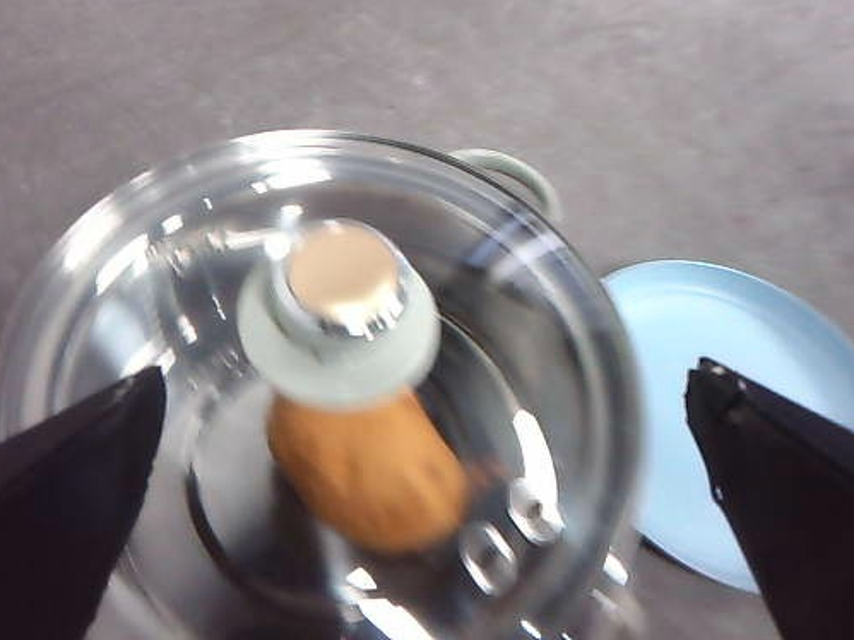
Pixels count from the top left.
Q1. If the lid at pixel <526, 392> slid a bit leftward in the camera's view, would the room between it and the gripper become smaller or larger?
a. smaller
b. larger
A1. a.

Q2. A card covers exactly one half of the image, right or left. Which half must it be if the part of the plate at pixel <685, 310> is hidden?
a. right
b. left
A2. a.

